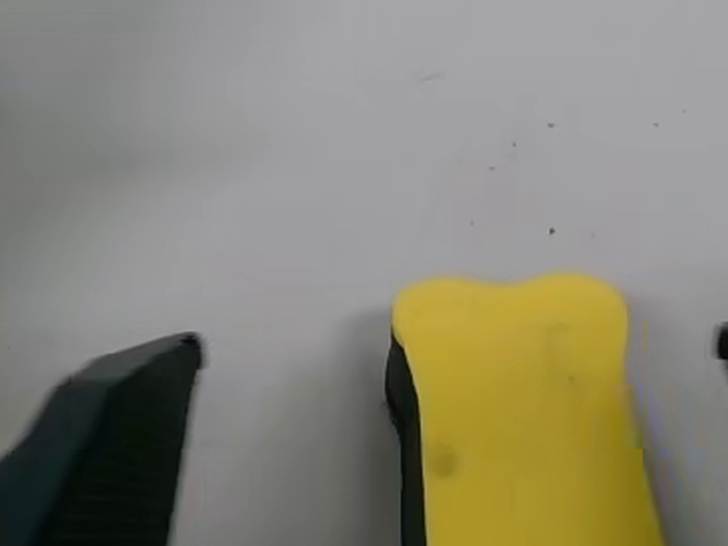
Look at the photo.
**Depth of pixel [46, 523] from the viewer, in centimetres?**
6.2

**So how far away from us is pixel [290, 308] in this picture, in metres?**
0.144

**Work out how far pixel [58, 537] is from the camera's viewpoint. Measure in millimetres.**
63

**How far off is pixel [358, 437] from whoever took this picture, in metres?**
0.128

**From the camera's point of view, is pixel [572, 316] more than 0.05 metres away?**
Yes

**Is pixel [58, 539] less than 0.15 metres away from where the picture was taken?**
Yes

